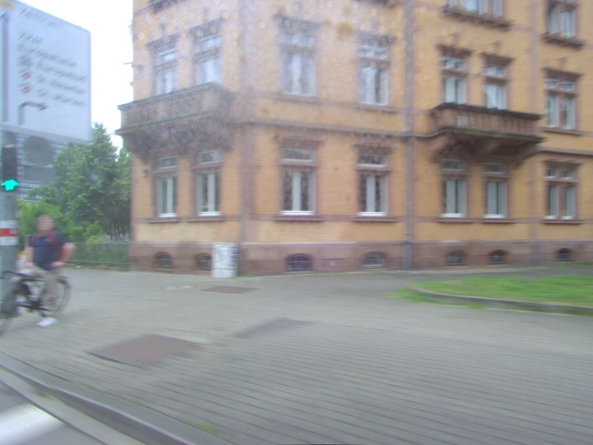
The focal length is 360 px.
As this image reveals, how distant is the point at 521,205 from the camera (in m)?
13.9

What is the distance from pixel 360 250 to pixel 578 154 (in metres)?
10.9

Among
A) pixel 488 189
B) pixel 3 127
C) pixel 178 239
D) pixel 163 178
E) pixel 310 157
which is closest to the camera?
pixel 3 127

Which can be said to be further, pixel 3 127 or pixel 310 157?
pixel 310 157

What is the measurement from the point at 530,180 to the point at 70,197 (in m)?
42.4

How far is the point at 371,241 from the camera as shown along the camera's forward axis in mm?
12325

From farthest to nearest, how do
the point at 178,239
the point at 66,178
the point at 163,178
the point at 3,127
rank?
the point at 66,178
the point at 163,178
the point at 178,239
the point at 3,127

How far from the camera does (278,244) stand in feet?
37.6

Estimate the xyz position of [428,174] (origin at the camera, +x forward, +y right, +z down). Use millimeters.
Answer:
(12848, 4751, -1648)

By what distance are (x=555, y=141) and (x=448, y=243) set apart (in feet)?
22.7

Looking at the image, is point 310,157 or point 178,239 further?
point 178,239

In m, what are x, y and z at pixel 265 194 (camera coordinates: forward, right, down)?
(11.44, -0.96, -0.85)

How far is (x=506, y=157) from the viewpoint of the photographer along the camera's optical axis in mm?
13720

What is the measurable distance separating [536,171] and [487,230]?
11.8 ft

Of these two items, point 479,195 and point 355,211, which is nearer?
point 355,211

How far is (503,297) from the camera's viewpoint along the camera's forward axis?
6.48 metres

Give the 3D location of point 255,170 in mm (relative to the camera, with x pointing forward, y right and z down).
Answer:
(11390, -1241, -1548)

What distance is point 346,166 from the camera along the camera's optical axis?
12.2m

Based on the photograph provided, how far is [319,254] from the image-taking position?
1179cm

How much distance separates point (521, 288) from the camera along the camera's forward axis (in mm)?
7106

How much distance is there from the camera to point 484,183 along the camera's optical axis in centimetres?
1358

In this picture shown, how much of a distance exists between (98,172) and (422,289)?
36191 millimetres

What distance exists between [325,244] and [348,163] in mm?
2753
